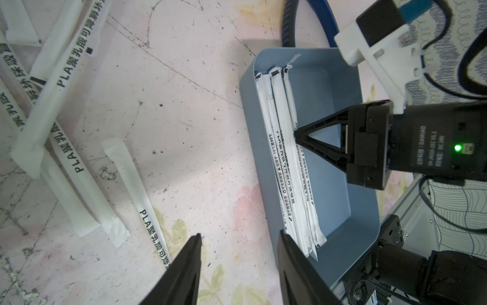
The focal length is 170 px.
Hey, is the shallow blue-grey plastic storage box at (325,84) within 600 millimeters of your fingertips right now? Answer yes or no.
Answer:
Yes
